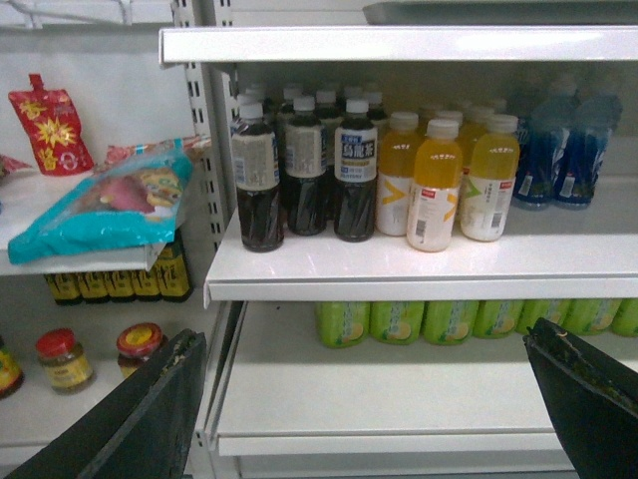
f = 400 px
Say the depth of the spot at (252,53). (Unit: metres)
Approximately 0.394 metres.
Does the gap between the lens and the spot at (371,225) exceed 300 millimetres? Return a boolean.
True
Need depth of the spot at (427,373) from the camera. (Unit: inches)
Approximately 29.0 inches.
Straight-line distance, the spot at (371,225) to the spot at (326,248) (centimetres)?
Approximately 8.1 centimetres.
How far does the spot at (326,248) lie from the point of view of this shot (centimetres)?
Approximately 61.3 centimetres.
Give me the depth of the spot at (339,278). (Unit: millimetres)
Approximately 551 millimetres.
